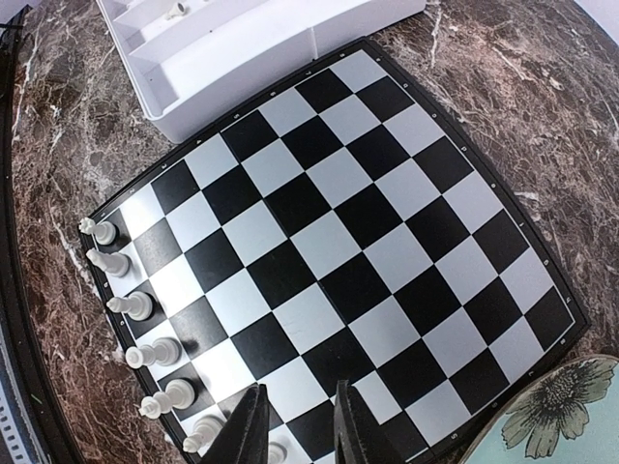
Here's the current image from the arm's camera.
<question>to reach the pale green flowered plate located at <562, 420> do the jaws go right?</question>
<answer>yes</answer>
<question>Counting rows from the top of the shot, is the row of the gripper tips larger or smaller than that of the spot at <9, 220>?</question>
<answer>larger</answer>
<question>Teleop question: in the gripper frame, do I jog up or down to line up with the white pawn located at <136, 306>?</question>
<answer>down</answer>
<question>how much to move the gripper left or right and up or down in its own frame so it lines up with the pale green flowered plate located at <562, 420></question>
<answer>right by 18.4 cm, then down by 10.0 cm</answer>
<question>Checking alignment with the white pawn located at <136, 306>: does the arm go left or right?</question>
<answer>left</answer>
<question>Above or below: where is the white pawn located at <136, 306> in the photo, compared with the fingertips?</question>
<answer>above</answer>
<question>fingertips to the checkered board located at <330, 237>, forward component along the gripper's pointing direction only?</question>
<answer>11.7 cm</answer>
